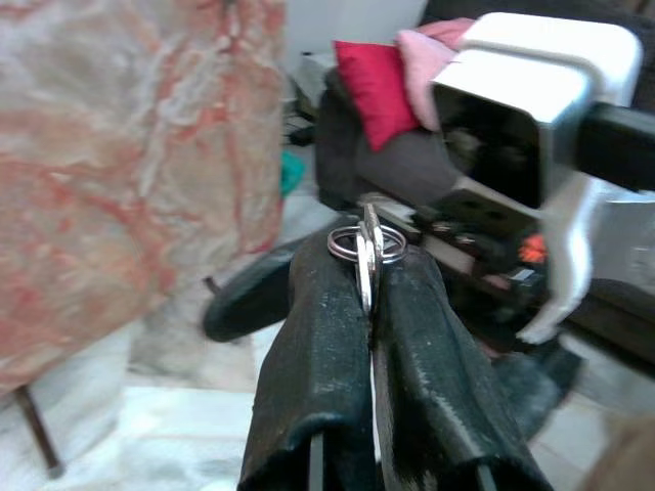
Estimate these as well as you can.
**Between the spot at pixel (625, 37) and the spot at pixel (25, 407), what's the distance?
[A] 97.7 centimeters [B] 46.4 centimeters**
[A]

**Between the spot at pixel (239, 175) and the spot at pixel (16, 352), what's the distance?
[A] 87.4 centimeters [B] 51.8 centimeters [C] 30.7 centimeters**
[B]

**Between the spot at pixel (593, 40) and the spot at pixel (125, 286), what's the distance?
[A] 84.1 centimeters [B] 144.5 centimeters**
[A]

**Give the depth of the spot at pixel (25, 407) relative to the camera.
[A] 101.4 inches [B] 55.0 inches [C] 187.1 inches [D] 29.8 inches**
[D]

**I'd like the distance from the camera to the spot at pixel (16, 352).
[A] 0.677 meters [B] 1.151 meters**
[A]

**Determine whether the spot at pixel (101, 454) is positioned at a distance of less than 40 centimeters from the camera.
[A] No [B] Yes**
[A]

